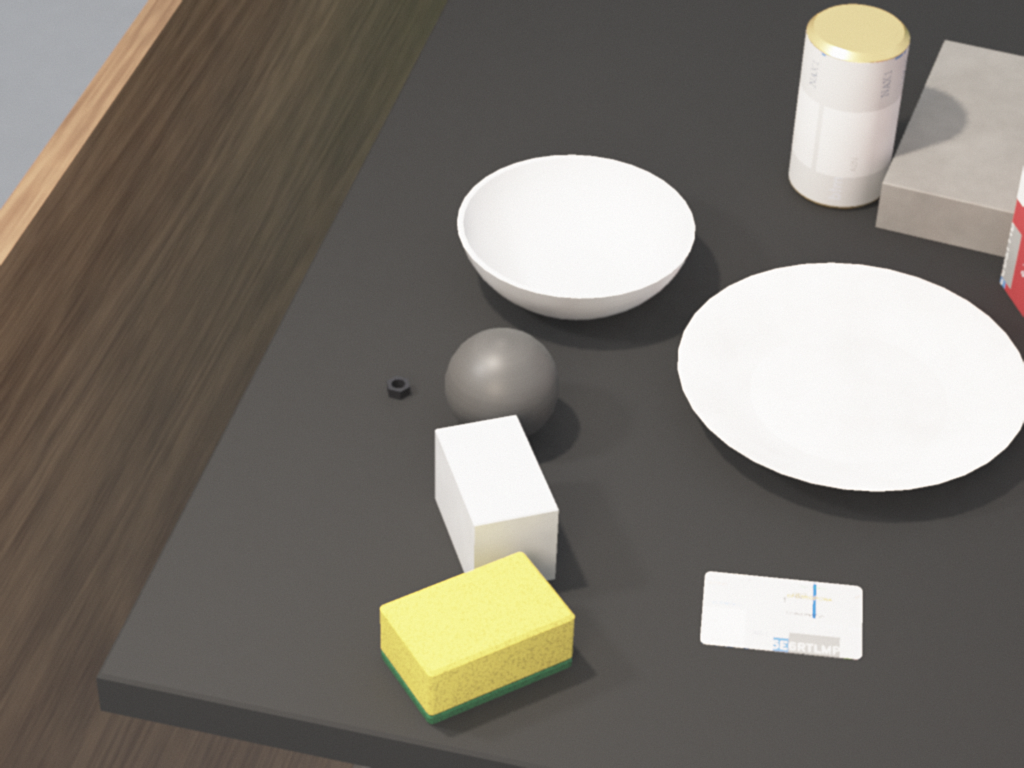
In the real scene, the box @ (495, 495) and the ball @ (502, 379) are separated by 0.3 ft, point to point.
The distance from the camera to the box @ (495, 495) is 4.1 ft.
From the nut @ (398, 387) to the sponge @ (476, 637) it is 0.8 ft.
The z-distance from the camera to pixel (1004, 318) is 4.8 ft.
